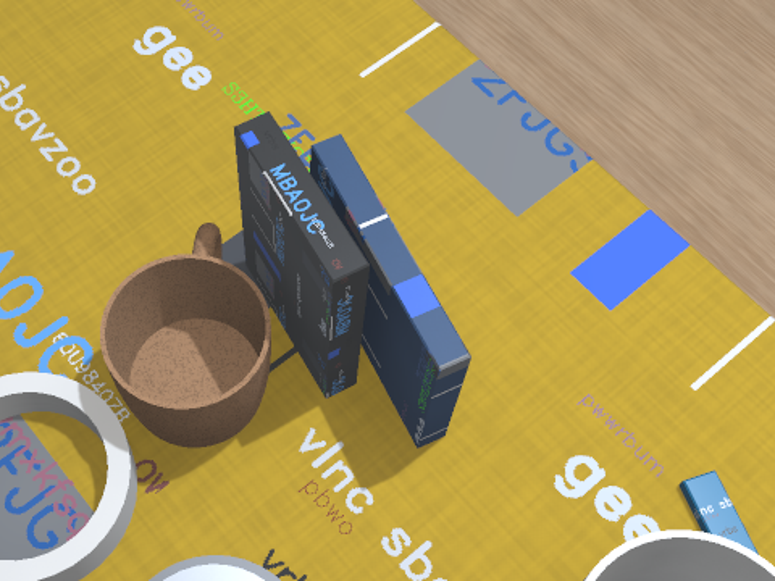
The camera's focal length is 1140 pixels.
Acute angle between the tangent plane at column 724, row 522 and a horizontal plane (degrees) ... 0 deg
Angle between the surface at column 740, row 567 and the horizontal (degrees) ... 89 deg
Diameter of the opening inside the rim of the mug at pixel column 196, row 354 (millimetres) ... 68 mm
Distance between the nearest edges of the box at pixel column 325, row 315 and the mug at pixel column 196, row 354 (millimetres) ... 10 mm
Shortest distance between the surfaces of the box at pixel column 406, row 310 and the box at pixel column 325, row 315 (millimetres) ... 11 mm
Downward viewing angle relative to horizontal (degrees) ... 63 deg
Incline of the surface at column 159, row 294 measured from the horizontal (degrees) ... 87 deg
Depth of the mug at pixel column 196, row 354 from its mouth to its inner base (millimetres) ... 54 mm
